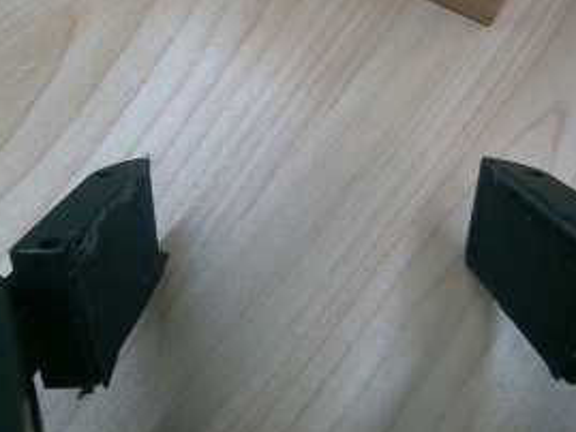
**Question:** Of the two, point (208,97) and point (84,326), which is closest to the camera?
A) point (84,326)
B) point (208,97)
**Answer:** A) point (84,326)

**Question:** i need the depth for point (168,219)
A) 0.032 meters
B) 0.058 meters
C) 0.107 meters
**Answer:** C) 0.107 meters

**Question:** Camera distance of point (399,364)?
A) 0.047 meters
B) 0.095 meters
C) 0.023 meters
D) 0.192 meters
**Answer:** B) 0.095 meters

